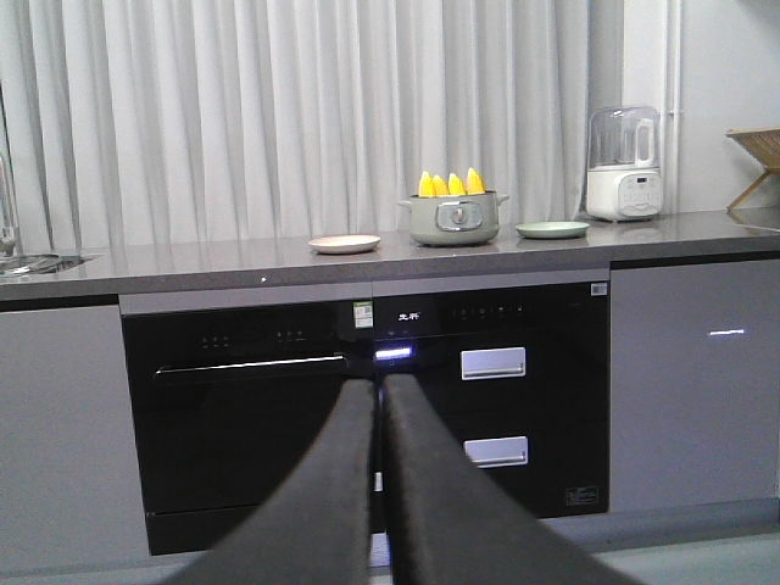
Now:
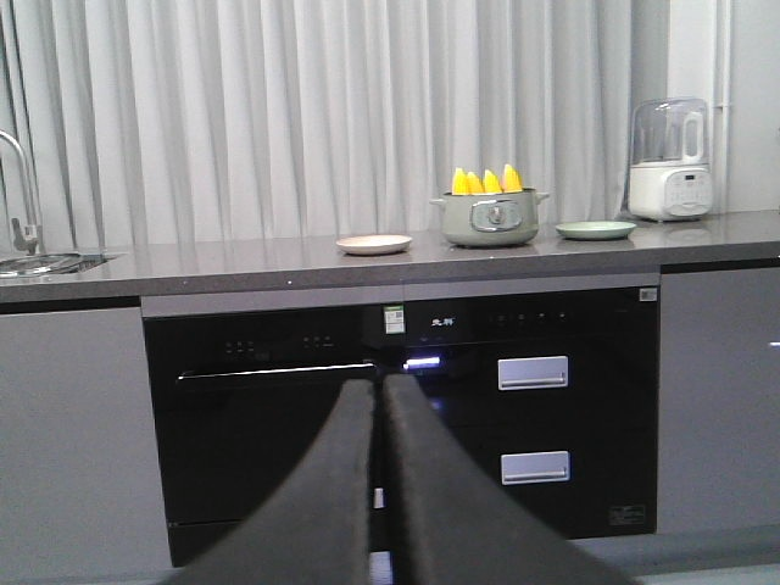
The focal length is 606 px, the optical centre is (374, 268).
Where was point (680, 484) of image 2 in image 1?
[631, 466]
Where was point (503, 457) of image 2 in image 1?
[466, 443]
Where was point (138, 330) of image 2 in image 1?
[117, 327]
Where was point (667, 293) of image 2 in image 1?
[616, 287]
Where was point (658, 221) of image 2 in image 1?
[613, 221]
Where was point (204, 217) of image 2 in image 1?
[180, 219]
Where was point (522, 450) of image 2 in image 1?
[484, 436]
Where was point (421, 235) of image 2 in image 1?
[389, 235]
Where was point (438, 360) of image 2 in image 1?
[404, 352]
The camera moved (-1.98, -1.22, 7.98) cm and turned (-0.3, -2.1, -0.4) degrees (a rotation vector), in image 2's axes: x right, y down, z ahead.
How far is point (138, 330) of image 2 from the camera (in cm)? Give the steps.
Same point in image 1: (117, 327)
Lens distortion: small
With the camera's turn undone = (117, 327) rotated by (0.3, 2.1, 0.4) degrees = (143, 321)
Parallax in y = 321 - 330 = -9 px, too small to triangulate
Depth by eye ~ 134.6 cm
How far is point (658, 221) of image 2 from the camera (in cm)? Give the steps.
Same point in image 1: (613, 221)
Lens distortion: small
With the camera's turn undone = (613, 221) rotated by (0.3, 2.1, 0.4) degrees = (640, 219)
Parallax in x = 640 - 658 = -18 px
Pixels from centre = 640 - 374 = 266 px
Depth = (focal length * move right - pixels from centre * move ahead) / parallax = (606 * (-1.98) - 266 * 7.98) / (-18) = (-1199.88 - 2122.68) / (-18) = -3322.56 / (-18) = 184.6 cm
